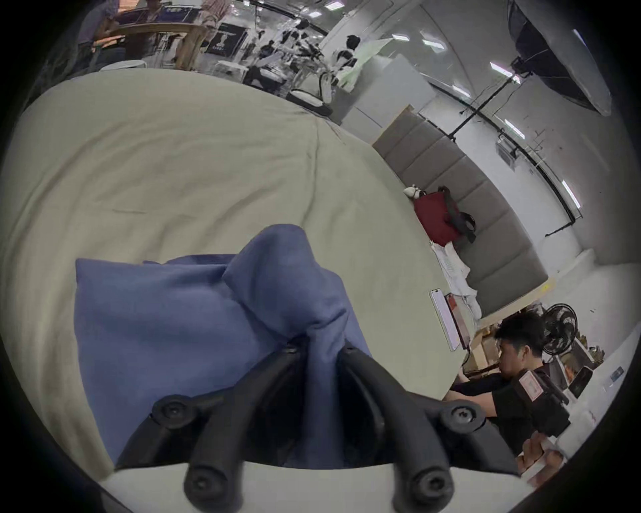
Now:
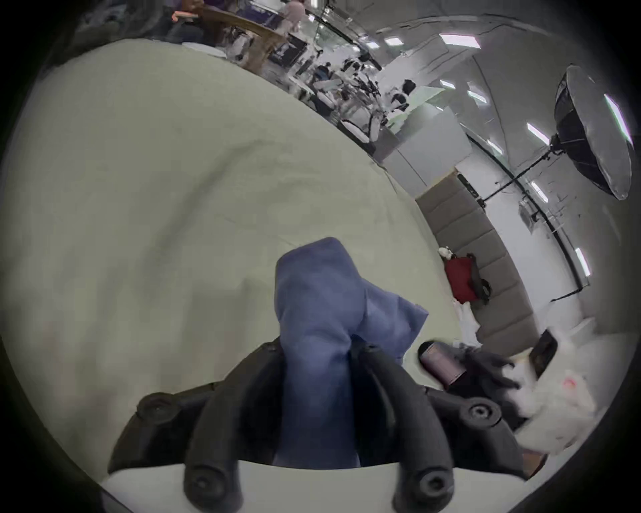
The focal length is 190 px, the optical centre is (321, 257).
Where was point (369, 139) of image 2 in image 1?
[322, 102]
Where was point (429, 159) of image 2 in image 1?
[391, 110]
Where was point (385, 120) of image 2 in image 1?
[335, 80]
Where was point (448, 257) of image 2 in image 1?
[416, 195]
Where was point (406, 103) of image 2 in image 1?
[353, 58]
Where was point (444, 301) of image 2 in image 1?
[413, 244]
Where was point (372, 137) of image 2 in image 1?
[325, 99]
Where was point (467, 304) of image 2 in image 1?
[449, 245]
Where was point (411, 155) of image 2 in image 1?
[368, 107]
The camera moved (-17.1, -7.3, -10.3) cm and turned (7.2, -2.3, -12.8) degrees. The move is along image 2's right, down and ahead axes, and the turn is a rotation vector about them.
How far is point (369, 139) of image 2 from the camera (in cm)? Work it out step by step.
In image 1: (322, 102)
Lens distortion: too large to triangulate
Depth ≈ 249.8 cm
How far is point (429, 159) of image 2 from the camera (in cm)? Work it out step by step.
In image 1: (391, 110)
Lens distortion: too large to triangulate
Depth ≈ 266.8 cm
